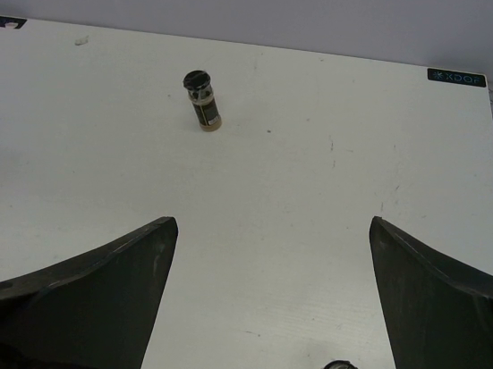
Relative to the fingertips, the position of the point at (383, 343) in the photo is lower.
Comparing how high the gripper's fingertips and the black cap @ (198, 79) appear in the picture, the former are lower.
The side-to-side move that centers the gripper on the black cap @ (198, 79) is 130 millimetres to the left.
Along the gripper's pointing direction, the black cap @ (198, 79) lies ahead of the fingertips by 376 millimetres.
